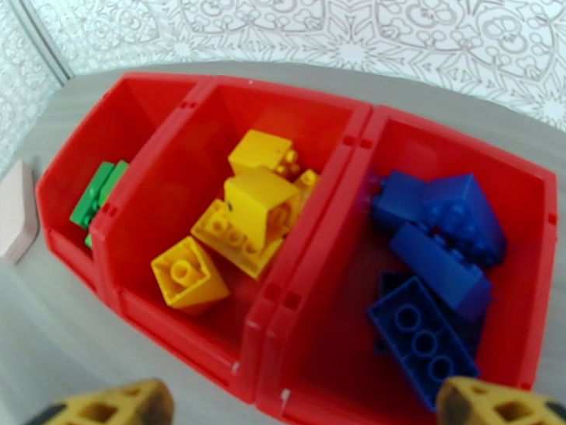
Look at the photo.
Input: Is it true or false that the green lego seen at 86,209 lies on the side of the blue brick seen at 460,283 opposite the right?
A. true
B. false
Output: A
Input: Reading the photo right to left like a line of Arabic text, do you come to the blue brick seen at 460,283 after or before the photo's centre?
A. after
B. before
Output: B
